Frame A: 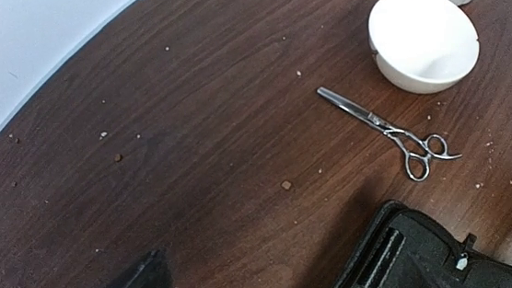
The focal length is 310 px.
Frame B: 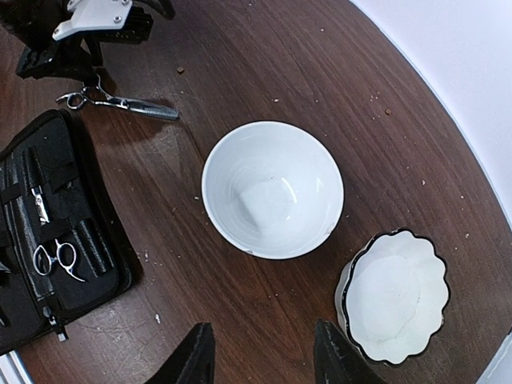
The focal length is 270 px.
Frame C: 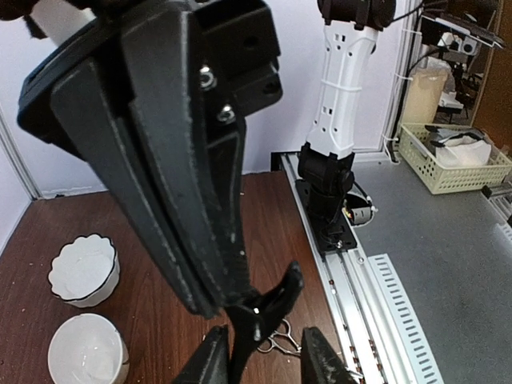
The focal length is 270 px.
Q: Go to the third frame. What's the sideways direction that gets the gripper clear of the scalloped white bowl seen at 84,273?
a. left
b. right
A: b.
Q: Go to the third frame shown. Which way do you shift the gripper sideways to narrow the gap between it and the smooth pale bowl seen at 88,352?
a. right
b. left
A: b.
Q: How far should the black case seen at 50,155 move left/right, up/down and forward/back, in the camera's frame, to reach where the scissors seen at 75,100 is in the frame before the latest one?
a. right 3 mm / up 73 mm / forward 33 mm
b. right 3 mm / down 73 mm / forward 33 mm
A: a.
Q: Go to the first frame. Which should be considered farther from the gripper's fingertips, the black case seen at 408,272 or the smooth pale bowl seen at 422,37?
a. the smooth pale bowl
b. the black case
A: a.
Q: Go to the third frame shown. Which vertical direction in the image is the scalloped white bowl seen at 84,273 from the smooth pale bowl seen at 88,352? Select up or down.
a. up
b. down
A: a.
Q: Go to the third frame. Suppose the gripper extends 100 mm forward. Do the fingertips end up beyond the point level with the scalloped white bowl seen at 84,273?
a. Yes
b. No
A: b.
